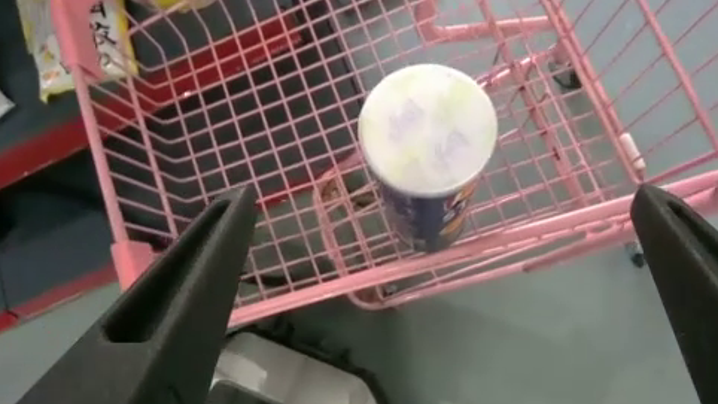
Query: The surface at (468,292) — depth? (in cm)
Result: Its depth is about 97.2 centimetres.
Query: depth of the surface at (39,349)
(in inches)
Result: Close to 46.6 inches.
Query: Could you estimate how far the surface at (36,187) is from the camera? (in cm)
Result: About 110.2 centimetres from the camera.
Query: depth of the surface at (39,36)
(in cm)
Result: About 65.6 centimetres from the camera.
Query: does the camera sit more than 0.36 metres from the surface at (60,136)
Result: Yes
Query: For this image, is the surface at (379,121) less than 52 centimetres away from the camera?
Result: Yes
